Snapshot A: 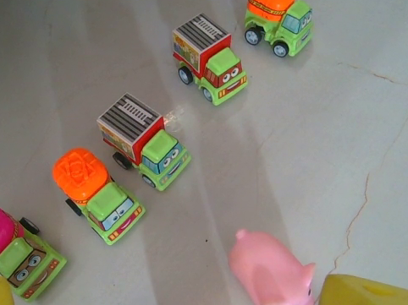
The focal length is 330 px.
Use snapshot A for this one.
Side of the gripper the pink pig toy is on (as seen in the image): right
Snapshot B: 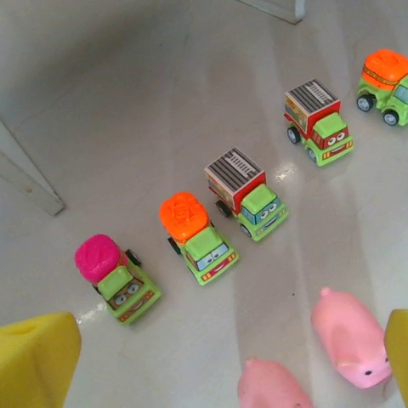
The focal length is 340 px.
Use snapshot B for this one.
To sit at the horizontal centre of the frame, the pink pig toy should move left.
